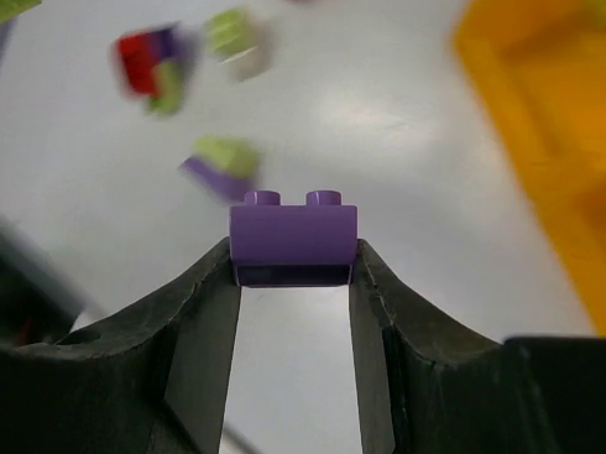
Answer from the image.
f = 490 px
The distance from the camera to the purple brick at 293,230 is 12.2 centimetres.
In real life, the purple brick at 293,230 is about 3.2 centimetres long.
